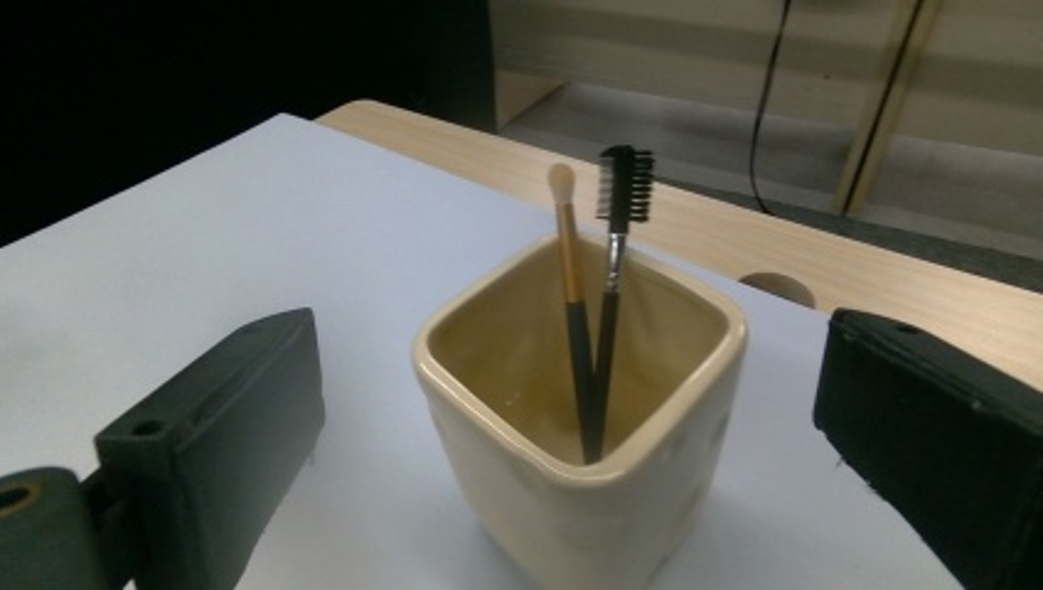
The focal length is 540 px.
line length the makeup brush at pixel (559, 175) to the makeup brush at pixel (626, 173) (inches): 0.9
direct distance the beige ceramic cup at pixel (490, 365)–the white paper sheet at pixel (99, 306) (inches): 13.4
